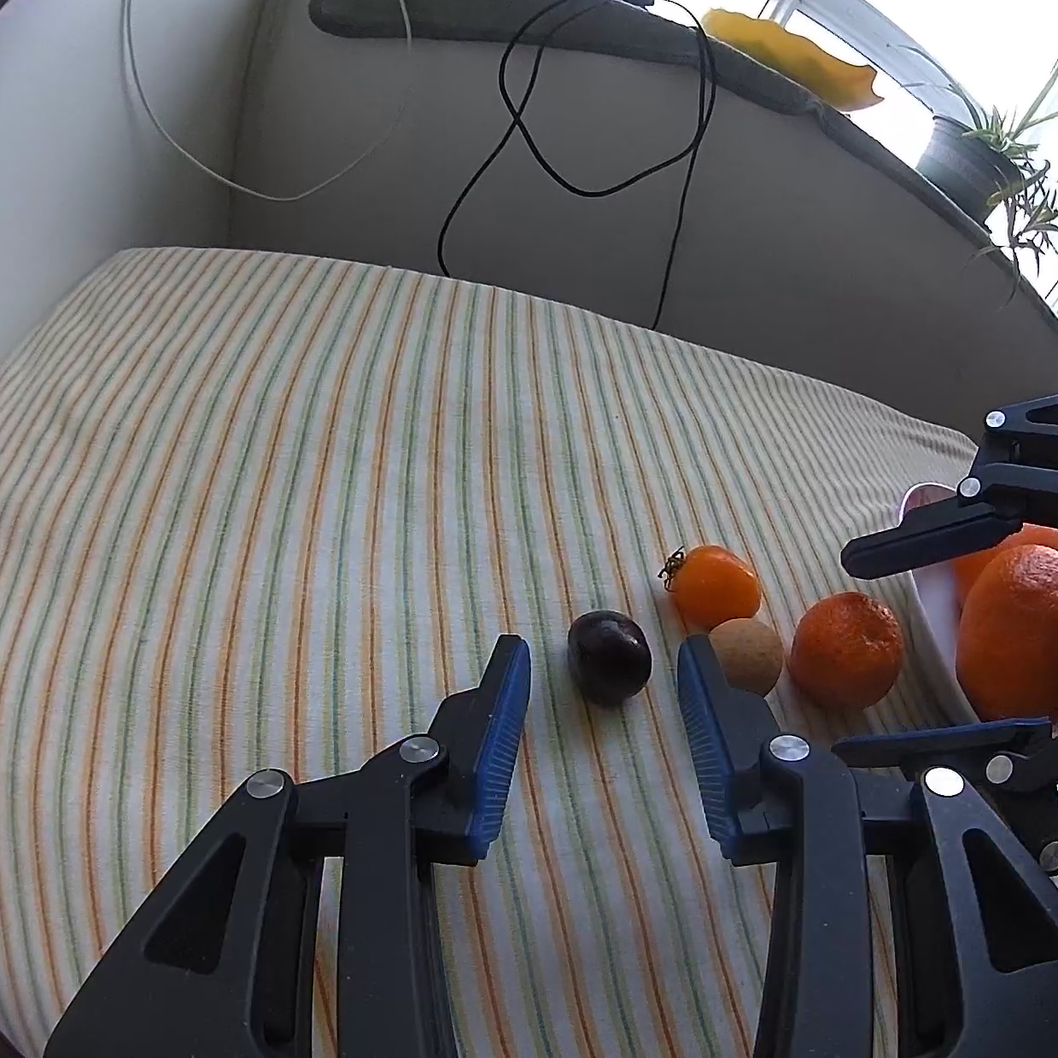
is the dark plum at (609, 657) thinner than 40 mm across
Yes

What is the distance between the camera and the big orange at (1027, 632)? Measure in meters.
0.124

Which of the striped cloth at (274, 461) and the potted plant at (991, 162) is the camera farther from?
potted plant

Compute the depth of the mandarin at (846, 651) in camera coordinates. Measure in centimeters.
14.0

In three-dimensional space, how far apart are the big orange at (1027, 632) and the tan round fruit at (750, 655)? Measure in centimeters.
9.7

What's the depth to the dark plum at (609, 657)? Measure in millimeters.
120

